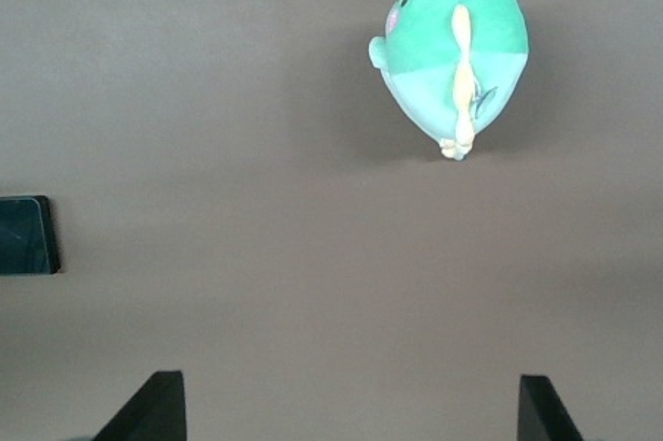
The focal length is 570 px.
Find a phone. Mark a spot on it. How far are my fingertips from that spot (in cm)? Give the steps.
Where the fingertips would meet: pixel (357, 388), depth ≈ 16.4 cm
Phone: pixel (18, 234), depth ≈ 59.1 cm
Ahead = object depth - fingertip depth = 59.1 - 16.4 = 42.7 cm
Right of the fingertips ≈ -38.3 cm
Down from the fingertips ≈ -0.4 cm
Total distance = √(ahead² + right² + down²) = √(42.7² + (-38.3)² + (-0.4)²) = 57.4 cm
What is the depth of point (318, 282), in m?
0.600
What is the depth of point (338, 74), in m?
0.563
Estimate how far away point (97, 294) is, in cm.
61.2
